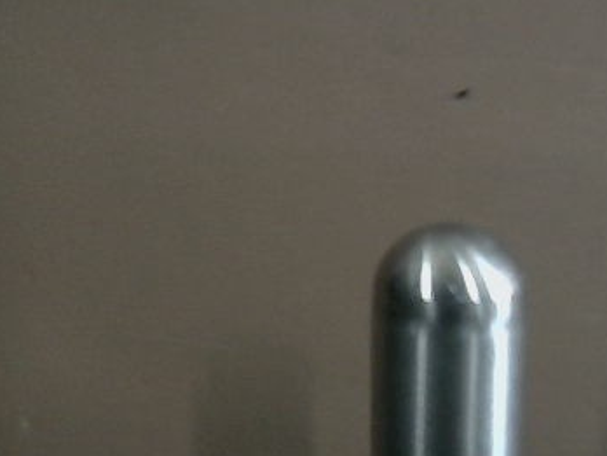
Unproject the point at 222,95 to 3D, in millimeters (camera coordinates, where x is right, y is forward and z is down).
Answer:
(-20, 200, -32)

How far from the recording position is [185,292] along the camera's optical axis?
8.25 inches

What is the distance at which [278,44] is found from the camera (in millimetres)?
196

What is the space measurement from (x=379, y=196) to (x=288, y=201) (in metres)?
0.022

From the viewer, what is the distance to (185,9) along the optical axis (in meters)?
0.199

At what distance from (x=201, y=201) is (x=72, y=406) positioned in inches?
2.58

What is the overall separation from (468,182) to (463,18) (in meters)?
0.039

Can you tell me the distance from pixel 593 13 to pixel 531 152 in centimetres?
3.5

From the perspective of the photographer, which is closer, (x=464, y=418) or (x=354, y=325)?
(x=464, y=418)

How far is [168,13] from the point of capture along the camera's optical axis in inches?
7.89

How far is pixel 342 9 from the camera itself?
0.192m

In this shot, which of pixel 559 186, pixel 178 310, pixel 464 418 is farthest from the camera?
pixel 178 310

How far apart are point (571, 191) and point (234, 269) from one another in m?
0.085

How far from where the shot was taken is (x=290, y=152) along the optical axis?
19.9 centimetres

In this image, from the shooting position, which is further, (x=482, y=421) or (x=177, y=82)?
(x=177, y=82)

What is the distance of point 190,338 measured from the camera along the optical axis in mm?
211

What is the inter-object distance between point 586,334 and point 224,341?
9.0 centimetres

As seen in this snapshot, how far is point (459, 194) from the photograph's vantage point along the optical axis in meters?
0.193

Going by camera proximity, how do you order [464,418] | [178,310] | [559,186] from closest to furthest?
[464,418] → [559,186] → [178,310]

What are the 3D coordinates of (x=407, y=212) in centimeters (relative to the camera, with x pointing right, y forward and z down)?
(2.5, 19.6, -0.4)

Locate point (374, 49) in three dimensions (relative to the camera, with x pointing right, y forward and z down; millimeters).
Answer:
(17, 192, -42)

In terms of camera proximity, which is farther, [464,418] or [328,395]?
[328,395]

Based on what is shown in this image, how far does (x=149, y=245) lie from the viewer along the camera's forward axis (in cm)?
21.0
